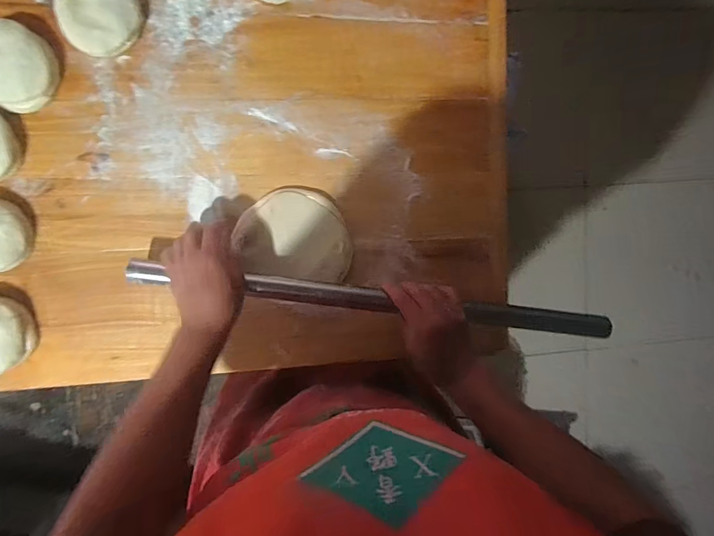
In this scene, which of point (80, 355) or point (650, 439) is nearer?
point (80, 355)

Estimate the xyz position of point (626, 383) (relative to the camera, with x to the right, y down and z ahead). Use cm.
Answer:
(108.3, 46.1, 174.2)

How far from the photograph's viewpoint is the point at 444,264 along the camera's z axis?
2.011ft

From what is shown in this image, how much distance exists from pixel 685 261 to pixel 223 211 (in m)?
1.923

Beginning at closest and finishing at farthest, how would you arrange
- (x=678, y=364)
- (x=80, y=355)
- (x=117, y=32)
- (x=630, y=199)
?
(x=117, y=32), (x=80, y=355), (x=678, y=364), (x=630, y=199)

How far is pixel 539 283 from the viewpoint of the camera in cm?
192.8

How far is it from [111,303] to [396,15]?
0.561m

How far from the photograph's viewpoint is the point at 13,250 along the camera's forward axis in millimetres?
515

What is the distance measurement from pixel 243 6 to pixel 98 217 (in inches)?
13.71

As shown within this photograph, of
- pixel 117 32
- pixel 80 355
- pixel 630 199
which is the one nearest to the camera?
pixel 117 32

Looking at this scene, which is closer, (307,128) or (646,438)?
(307,128)

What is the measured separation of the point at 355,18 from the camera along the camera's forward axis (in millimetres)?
557

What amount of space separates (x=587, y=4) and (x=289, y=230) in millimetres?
2029

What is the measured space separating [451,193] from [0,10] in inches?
25.48

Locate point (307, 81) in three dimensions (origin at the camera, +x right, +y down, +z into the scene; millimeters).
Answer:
(-69, -258, 559)

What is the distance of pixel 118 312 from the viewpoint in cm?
56.7

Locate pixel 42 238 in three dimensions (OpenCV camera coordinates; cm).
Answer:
(-42.5, -4.0, 54.1)

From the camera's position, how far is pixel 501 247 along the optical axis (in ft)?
2.074

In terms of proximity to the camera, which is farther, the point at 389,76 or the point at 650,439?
the point at 650,439

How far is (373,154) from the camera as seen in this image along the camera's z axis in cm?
57.9

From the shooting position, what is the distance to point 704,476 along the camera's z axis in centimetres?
162.8

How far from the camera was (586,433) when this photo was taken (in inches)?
69.51

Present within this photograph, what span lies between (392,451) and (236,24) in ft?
1.816
